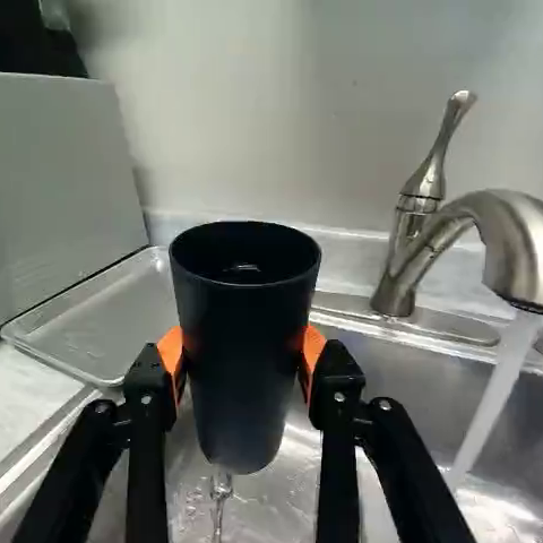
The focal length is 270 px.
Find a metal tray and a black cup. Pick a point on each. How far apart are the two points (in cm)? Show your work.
Metal tray: at (89, 330), depth: about 38.7 cm
Black cup: at (231, 367), depth: about 11.7 cm
Gap across the image: about 21.5 cm
Depth gap = 38.7 - 11.7 = 27.0 cm
Distance = sqrt(gap across the image^2 + depth gap^2) = sqrt(21.5^2 + 27.0^2) = 34.5 cm
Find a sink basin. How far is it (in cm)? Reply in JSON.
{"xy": [527, 491], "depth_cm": 32.8}
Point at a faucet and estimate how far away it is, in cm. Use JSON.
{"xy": [537, 266], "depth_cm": 13.8}
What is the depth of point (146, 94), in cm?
49.5
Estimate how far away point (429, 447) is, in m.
0.37
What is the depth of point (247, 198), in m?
0.51
